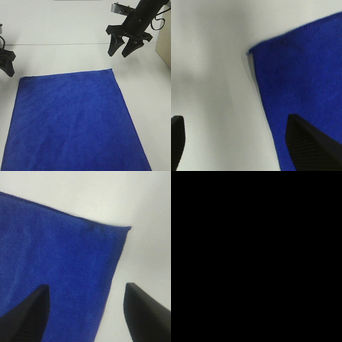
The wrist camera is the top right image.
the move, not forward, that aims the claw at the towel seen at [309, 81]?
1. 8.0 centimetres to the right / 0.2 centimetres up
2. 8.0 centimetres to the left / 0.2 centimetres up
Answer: 1
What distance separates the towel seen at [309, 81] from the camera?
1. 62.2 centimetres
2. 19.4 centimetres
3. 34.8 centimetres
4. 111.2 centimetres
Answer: 2
